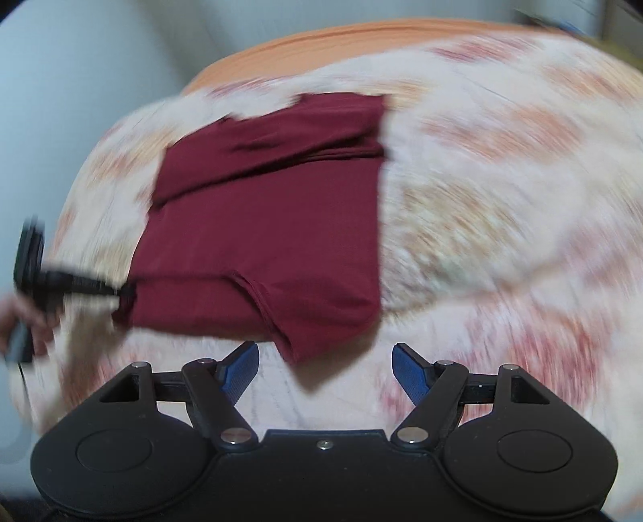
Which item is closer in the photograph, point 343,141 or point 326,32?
point 343,141

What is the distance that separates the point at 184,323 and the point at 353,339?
0.211 metres

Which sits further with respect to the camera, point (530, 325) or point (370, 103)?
point (370, 103)

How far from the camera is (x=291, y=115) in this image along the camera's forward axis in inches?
17.87

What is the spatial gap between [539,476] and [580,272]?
335 mm

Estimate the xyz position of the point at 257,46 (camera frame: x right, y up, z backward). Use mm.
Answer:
(-330, 1128, -1128)

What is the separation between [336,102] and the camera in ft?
1.493

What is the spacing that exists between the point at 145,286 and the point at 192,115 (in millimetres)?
437

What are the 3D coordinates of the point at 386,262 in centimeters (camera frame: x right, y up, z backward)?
(6.6, 1.6, -32.1)

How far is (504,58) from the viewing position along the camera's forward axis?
429mm

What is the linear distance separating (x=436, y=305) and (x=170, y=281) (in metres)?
0.342

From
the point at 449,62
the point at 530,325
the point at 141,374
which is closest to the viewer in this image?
the point at 141,374

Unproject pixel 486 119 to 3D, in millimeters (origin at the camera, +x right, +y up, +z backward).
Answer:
(261, 254, -387)

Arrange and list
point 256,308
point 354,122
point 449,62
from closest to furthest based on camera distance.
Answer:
point 256,308 < point 354,122 < point 449,62

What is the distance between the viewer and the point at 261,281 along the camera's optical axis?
1.140 feet

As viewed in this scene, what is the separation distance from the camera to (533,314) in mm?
261

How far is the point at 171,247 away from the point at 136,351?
165 millimetres

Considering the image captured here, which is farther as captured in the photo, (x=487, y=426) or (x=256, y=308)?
(x=256, y=308)

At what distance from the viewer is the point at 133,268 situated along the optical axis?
1.370 feet

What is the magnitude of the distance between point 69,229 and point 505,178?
0.895 meters

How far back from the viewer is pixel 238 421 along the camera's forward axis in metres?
0.061

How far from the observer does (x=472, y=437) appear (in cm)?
5.2

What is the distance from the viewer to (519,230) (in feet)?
0.970
